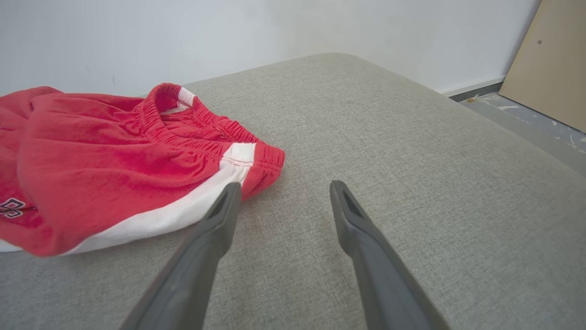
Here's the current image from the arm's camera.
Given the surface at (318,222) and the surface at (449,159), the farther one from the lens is the surface at (449,159).
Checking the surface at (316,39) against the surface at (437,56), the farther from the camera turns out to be the surface at (437,56).
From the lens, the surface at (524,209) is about 15 centimeters away.
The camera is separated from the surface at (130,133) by 20 centimeters.
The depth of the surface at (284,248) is 14 centimeters.
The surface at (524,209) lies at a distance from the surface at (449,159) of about 6 centimeters.
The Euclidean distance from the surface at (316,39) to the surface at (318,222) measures 59 centimeters.
